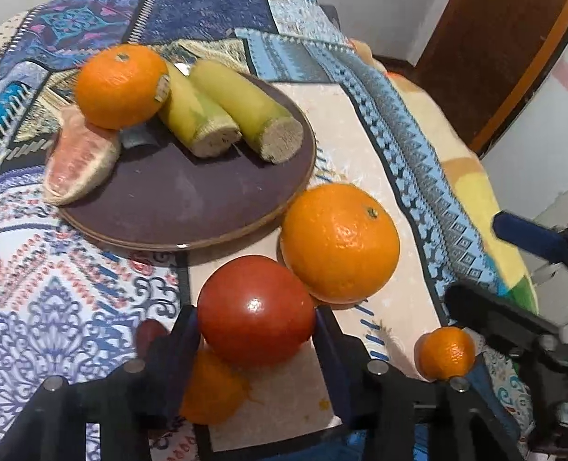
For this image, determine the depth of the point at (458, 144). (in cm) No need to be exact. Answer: 31
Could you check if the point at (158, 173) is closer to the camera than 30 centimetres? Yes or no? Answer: yes
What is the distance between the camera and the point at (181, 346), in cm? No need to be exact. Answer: 8
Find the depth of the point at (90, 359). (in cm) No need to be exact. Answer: 11
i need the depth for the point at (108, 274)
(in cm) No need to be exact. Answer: 13
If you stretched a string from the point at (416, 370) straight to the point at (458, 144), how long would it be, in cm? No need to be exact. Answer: 29
